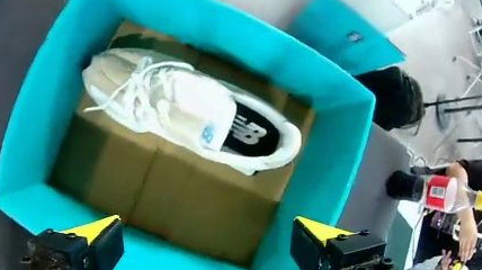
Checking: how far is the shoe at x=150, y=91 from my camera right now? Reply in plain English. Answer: It's roughly 25 cm from the lens.
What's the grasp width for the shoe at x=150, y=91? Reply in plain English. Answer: The shoe at x=150, y=91: about 8 cm.
